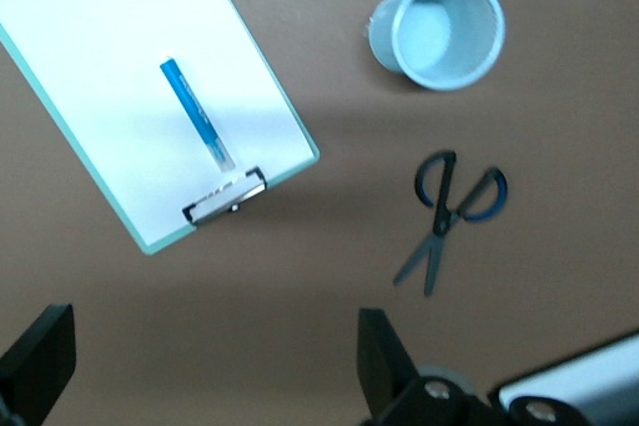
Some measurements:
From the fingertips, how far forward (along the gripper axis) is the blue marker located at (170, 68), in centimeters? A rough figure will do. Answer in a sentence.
Looking down the gripper's axis, the fingertips are behind the blue marker located at (170, 68) by 33 cm.
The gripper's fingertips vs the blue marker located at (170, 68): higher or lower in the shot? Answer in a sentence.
The gripper's fingertips are lower in the shot.
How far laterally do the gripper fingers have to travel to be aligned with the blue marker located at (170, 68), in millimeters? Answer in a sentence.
To line the gripper up with the blue marker located at (170, 68), it needs to move 68 mm to the left.
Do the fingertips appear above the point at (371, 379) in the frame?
Yes.
